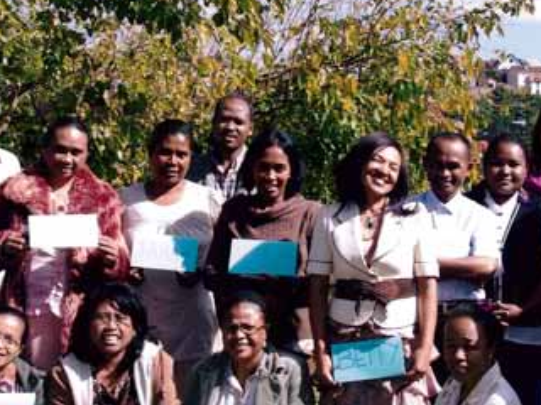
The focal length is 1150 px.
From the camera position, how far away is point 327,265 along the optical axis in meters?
5.61

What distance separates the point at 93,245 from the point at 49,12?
415 cm

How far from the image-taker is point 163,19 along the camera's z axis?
9282 mm

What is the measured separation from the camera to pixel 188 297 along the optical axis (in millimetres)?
6227

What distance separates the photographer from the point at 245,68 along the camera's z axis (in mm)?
9363

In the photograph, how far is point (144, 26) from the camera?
963 cm

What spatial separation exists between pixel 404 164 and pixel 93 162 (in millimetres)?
4067

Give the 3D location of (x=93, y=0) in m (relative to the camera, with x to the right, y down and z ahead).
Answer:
(-1.45, -1.65, 9.52)

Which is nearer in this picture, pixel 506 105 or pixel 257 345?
pixel 257 345

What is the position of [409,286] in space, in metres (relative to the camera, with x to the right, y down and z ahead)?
(0.68, 0.41, 5.56)

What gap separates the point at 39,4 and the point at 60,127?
12.7ft

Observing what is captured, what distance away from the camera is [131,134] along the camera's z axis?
374 inches

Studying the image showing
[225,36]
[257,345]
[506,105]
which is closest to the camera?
[257,345]

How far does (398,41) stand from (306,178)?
1397 mm

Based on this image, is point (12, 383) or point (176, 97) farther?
point (176, 97)

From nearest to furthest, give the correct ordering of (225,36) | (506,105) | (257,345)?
(257,345)
(225,36)
(506,105)

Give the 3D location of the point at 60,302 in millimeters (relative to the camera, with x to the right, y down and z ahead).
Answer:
(-1090, 521, 5929)

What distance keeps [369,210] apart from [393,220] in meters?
0.13

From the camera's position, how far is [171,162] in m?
6.11

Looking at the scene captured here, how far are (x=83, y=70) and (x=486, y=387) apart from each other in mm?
5561

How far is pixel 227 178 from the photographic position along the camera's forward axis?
21.3 feet

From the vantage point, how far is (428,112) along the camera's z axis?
9313mm

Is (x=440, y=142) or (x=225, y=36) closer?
(x=440, y=142)
